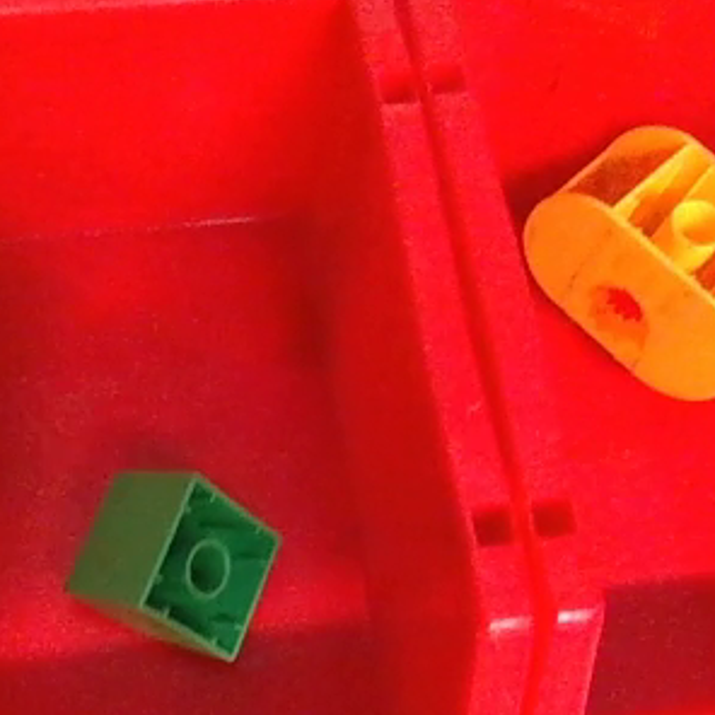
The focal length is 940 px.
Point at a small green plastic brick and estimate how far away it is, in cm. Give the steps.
Pixel: (175, 559)
Edges: (96, 521), (260, 591)
Size in pixels = √((260 - 96)² + (591 - 521)²) = 178 px
Real size ≈ 4.1 cm
Depth = focal length × real size / size in pixels = 940 × 4.1 / 178 = 21.7 cm
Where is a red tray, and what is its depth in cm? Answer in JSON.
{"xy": [117, 221], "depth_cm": 25.0}
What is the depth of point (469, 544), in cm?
15.3
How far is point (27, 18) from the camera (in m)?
0.18
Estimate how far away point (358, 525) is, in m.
0.23
